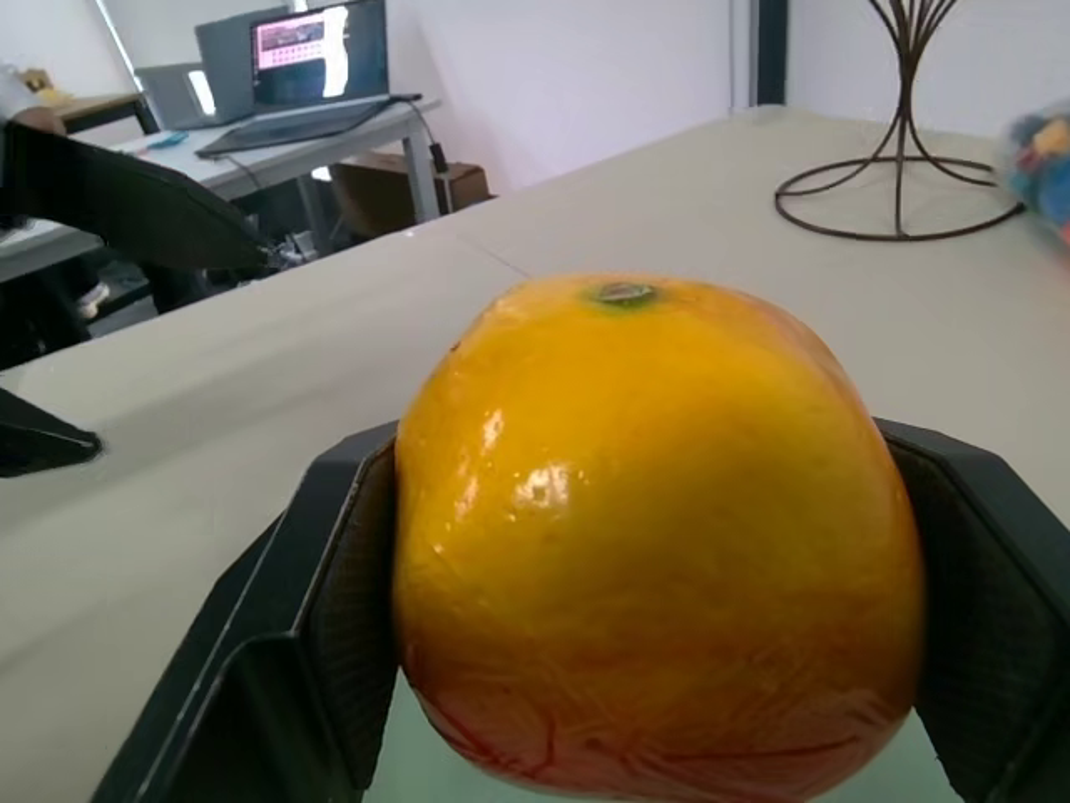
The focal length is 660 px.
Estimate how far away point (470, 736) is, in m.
0.070
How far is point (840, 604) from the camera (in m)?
0.064
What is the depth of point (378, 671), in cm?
7.2
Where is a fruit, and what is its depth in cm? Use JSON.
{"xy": [659, 601], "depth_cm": 6.2}
